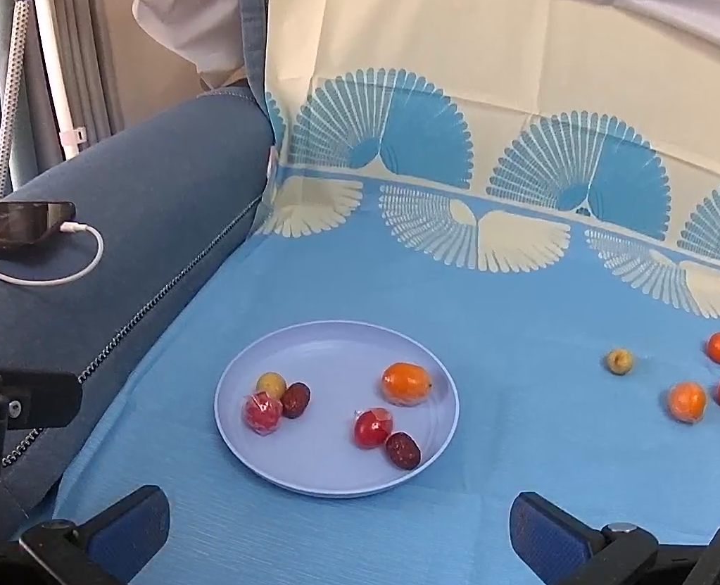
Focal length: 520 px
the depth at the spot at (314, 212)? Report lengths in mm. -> 749 mm
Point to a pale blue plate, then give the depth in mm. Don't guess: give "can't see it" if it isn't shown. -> (275, 455), 390 mm
